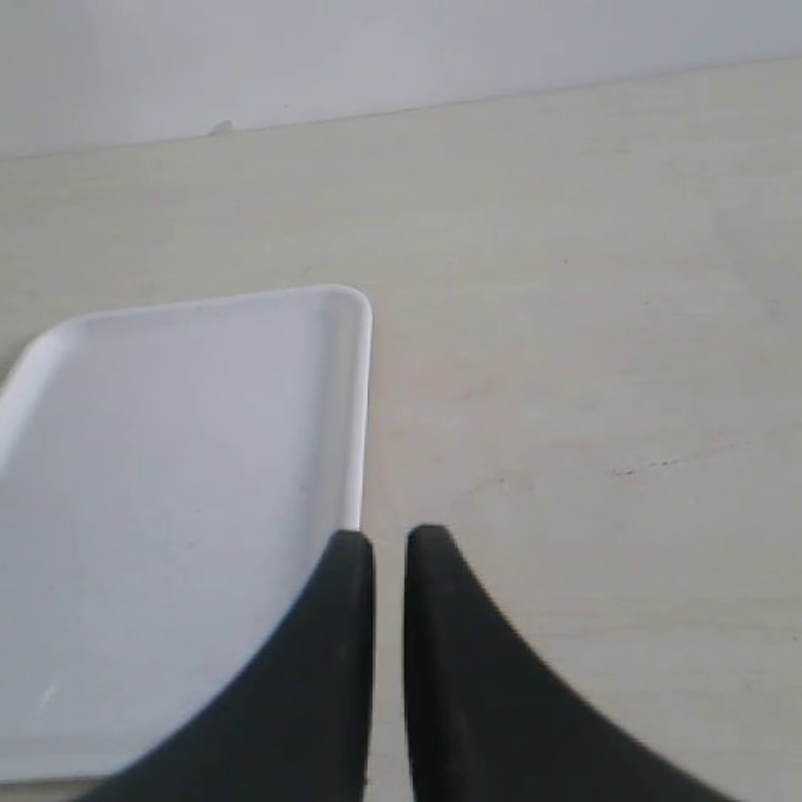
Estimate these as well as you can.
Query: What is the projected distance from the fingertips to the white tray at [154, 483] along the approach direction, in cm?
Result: About 23.9 centimetres
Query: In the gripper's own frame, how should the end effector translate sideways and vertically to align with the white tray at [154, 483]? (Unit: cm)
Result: 10.5 centimetres to the left / 11.2 centimetres down
